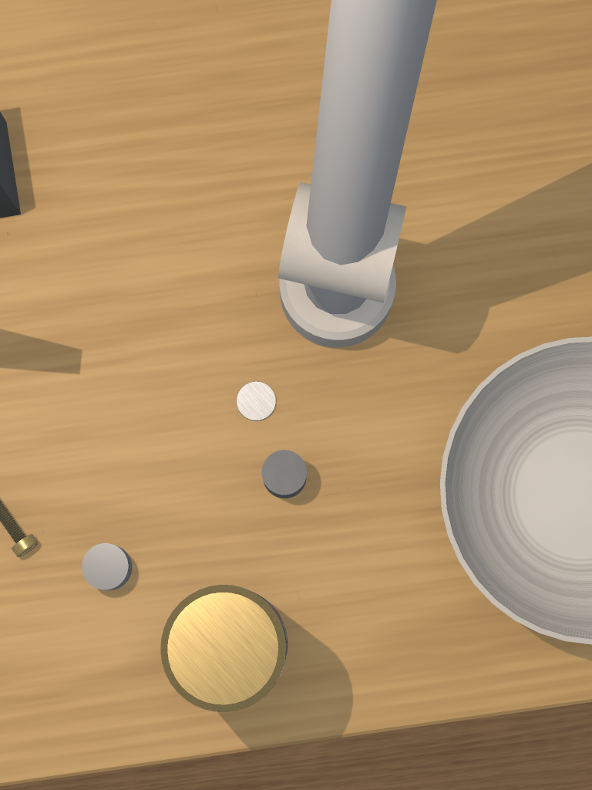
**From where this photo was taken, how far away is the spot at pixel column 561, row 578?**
92.1 cm

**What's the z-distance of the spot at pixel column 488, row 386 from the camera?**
89.5 cm

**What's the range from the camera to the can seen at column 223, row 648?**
80.3 cm

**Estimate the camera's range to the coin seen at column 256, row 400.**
94.3 cm

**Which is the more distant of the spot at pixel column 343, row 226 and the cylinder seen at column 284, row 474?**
the cylinder seen at column 284, row 474

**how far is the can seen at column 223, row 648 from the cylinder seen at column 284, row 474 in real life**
14.0 cm

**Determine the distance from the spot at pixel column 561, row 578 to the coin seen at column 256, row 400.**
21.3 cm

